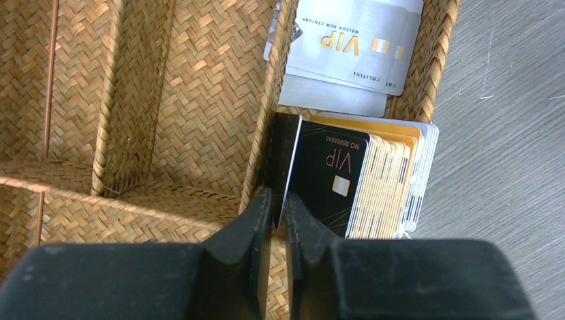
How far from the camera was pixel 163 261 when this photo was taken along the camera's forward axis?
0.03 meters

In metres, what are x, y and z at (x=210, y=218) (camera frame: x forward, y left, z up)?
(0.174, 0.042, -0.035)

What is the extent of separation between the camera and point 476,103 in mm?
204

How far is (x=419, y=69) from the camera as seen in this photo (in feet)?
0.58

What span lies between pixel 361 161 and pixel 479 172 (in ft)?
0.41

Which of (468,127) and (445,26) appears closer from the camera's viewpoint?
(445,26)

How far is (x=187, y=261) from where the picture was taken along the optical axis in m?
0.03

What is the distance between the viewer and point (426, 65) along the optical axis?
161 mm

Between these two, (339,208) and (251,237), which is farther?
(339,208)

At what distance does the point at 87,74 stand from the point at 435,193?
0.887ft

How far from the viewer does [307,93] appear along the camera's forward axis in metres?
0.21

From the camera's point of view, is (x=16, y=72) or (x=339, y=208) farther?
(x=16, y=72)

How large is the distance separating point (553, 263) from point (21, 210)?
399 millimetres

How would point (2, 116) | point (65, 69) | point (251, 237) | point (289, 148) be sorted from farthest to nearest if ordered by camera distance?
point (65, 69), point (2, 116), point (289, 148), point (251, 237)

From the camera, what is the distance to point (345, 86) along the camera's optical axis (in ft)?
0.67

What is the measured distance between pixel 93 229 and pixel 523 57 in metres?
0.34

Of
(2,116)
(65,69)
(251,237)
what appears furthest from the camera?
(65,69)

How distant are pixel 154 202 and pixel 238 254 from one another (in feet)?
0.43

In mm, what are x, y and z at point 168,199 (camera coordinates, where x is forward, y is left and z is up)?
(195, 76, -26)

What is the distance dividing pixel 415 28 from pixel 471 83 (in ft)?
0.18

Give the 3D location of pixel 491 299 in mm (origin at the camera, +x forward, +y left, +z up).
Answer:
(30, -22, -14)

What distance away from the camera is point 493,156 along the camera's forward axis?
0.682ft

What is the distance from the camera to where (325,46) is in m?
0.20
